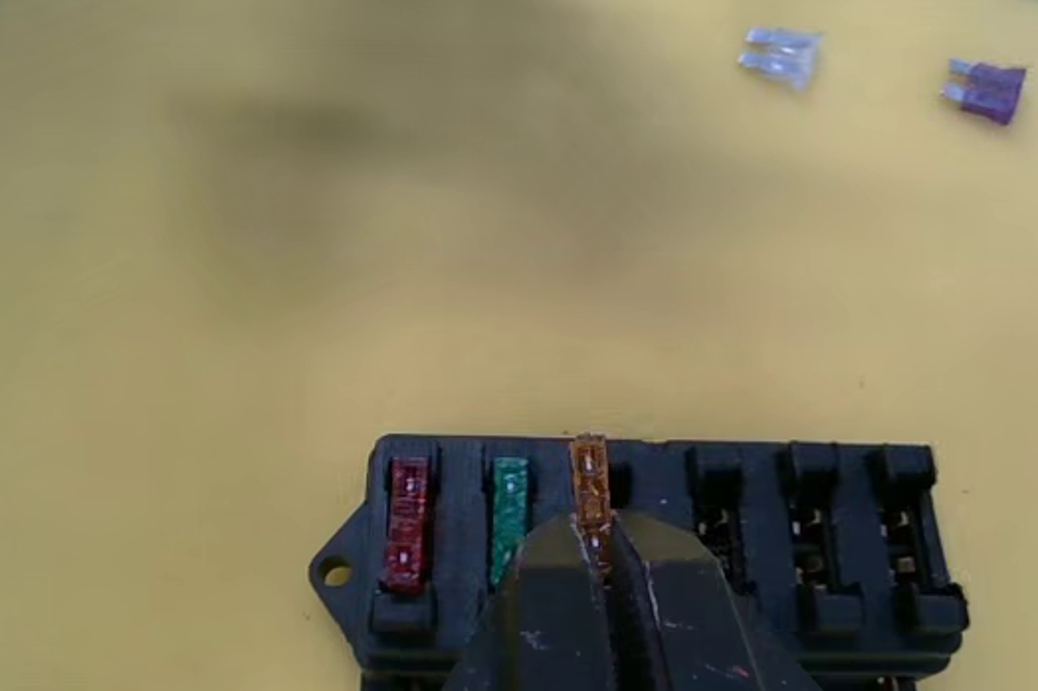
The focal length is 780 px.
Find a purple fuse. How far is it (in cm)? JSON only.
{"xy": [987, 88], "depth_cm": 21.0}
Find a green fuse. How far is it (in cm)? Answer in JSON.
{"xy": [512, 482], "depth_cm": 12.2}
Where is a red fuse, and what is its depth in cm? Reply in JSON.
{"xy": [411, 474], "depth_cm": 12.1}
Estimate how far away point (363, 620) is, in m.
0.117
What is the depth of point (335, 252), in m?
0.168
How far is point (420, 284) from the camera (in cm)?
16.8
